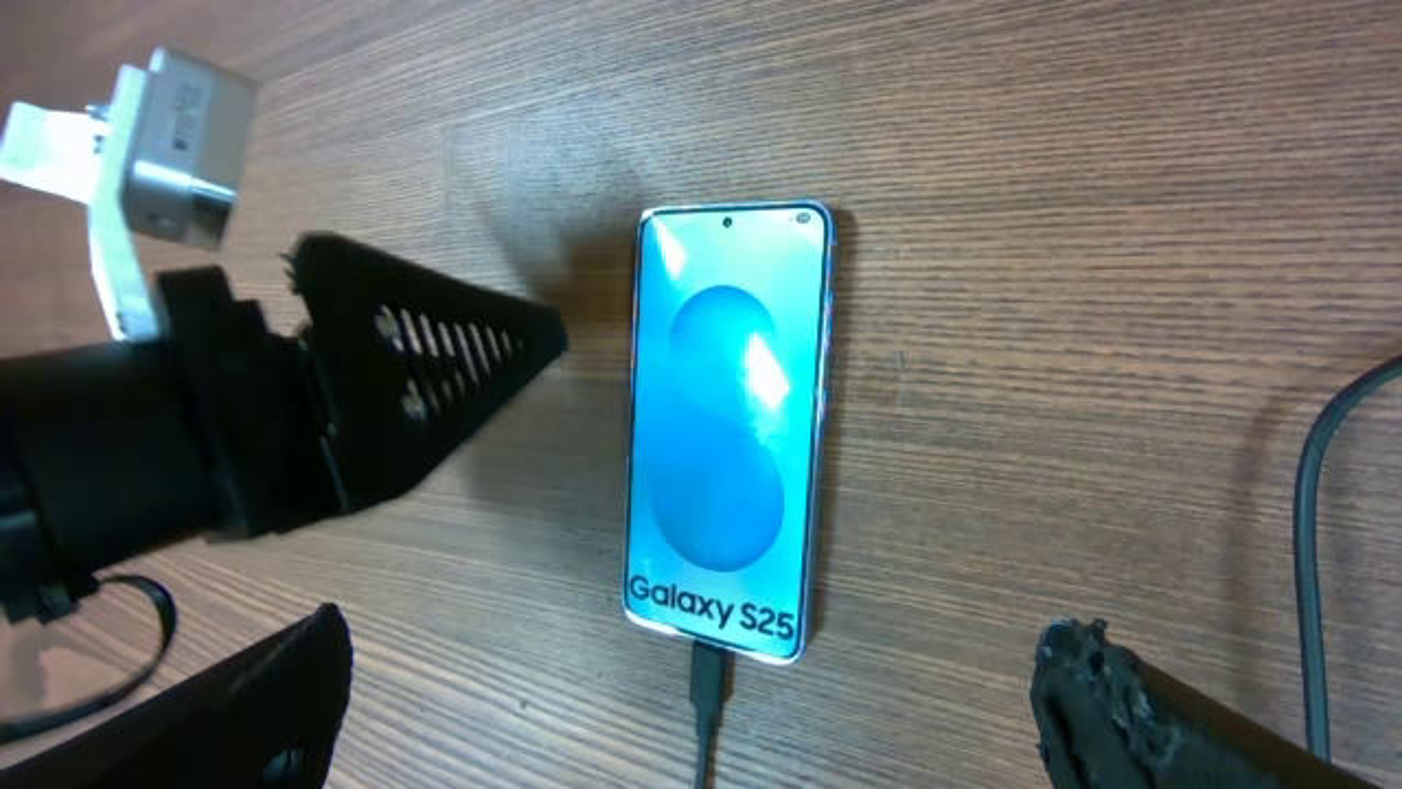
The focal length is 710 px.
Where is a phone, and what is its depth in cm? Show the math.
Position in the image: (732, 281)
Endpoints: (720, 643), (736, 205)
Apparent size = √((736 - 720)² + (643 - 205)²) = 438 px
Actual size ≈ 14.4 cm
Distance = focal length · actual size / apparent size = 710 · 14.4 / 438 = 23.3 cm
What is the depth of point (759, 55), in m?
0.230
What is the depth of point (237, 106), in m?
0.186
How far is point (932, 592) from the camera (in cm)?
21.2
